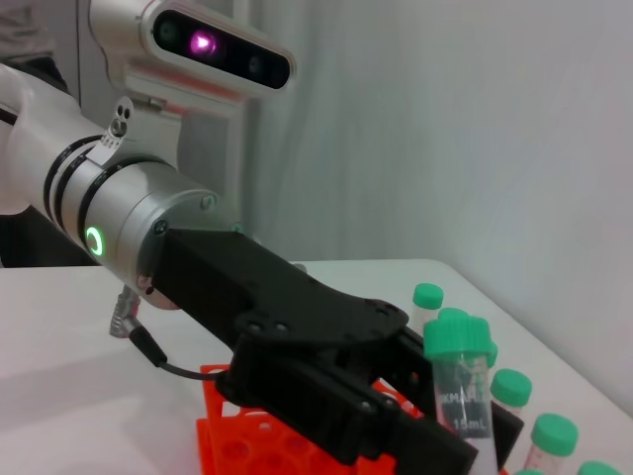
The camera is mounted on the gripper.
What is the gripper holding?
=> A clear plastic tube with a green cap
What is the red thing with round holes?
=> A tube rack
Tell me the distance between the spare tubes located at column 554, row 439 and the surface at column 576, row 32.
=> Going straight from the spare tubes located at column 554, row 439 to the surface at column 576, row 32 covers 17.0 inches.
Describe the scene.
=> A silver robot arm with a black gripper and a mounted camera reaches over a white table. Several capped tubes stand on the right, and a red rack with round holes sits beneath the gripper. A pale wall or panel is in the background.
Could you estimate how far the surface at column 393, row 50 is from the camera?
=> The picture puts the surface at column 393, row 50 at a depth of 35.0 inches.
How far is the spare tubes located at column 554, row 439 from where the picture was taken?
=> The spare tubes located at column 554, row 439 have a depth from the camera of 11.5 inches.
